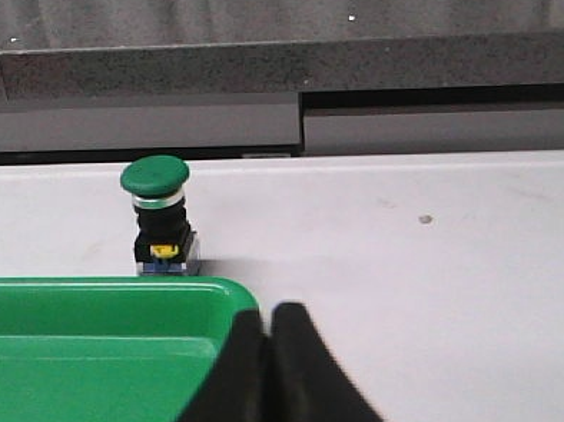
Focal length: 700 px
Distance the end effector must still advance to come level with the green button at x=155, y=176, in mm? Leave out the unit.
260

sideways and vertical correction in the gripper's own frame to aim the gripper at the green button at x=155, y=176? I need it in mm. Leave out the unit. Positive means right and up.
(-64, -68)

